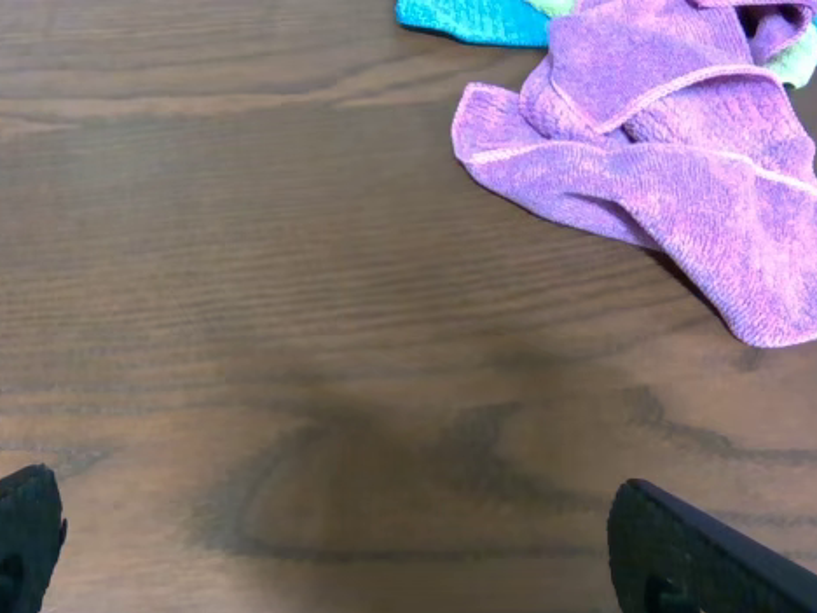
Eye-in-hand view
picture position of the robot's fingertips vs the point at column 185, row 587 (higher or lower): Higher.
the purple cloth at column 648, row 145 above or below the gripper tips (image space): Above.
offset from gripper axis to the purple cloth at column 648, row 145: 5.3 inches to the right, then 1.4 inches up.
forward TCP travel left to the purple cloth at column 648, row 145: 7.1 inches.
